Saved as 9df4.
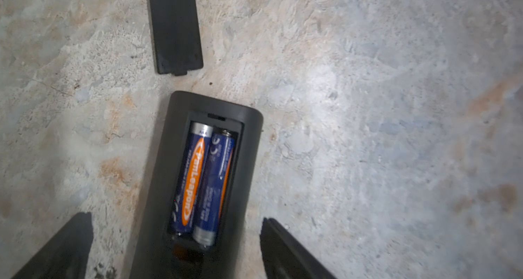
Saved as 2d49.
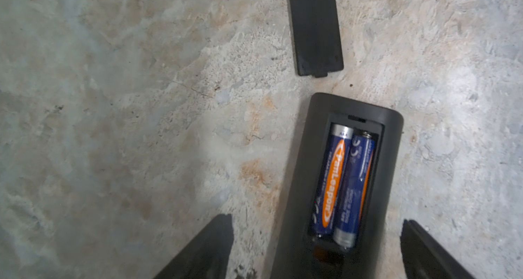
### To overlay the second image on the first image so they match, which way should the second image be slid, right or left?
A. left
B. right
A

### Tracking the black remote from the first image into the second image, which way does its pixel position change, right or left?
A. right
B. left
A

